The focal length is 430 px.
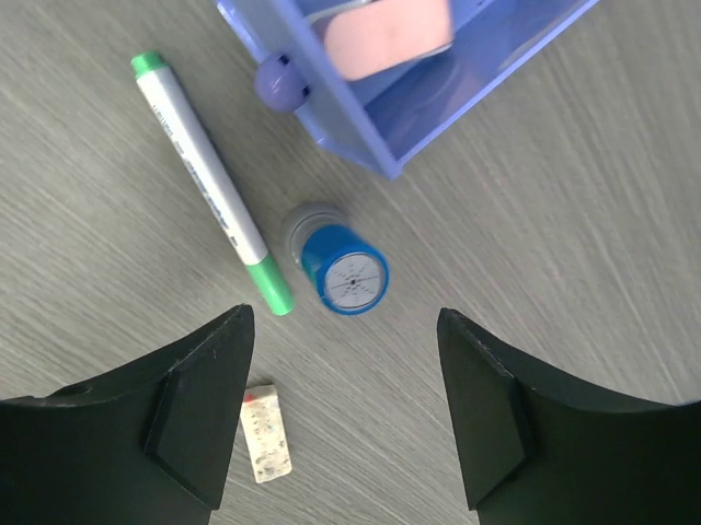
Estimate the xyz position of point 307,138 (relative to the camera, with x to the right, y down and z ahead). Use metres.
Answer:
(-0.020, -0.056, 0.194)

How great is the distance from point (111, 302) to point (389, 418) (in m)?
0.171

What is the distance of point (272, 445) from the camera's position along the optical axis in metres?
0.229

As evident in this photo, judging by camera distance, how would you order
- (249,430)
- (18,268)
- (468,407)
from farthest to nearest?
1. (249,430)
2. (18,268)
3. (468,407)

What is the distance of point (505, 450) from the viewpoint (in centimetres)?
8.3

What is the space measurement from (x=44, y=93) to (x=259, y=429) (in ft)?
0.578

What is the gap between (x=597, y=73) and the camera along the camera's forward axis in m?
0.231

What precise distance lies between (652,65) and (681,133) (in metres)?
0.054

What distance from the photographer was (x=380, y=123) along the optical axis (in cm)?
16.8

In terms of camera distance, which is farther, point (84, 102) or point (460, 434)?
point (84, 102)

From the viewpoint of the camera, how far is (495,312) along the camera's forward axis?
0.869ft

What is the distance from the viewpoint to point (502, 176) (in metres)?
0.234

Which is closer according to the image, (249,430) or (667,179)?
(249,430)

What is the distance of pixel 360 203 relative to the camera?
21.2cm

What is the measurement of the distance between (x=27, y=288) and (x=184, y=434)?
13.7 cm

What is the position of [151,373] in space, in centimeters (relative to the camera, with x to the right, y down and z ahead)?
(-3.9, 2.2, 8.4)

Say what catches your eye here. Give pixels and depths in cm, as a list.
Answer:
- table (569, 219): 25.9 cm
- purple bin (363, 136): 12.4 cm

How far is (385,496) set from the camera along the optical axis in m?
0.288
